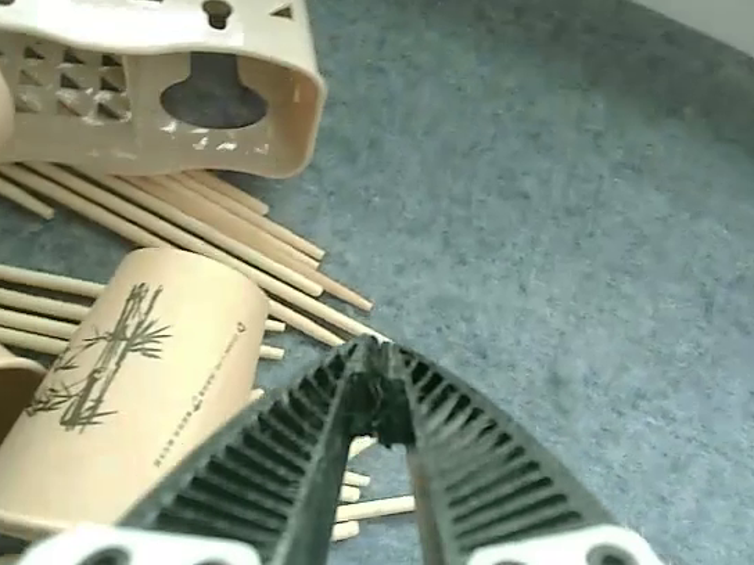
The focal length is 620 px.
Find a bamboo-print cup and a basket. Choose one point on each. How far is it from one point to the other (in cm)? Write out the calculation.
Bamboo-print cup: pixel (126, 378), depth ≈ 17.5 cm
Basket: pixel (140, 24), depth ≈ 21.3 cm
Gap across the image ≈ 11.3 cm
Depth gap = 21.3 − 17.5 = 3.8 cm
Distance = √(gap across the image² + depth gap²) = √(11.3² + 3.8²) = 11.9 cm
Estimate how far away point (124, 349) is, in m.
0.180
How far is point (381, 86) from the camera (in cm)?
34.0
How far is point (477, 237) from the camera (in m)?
0.317
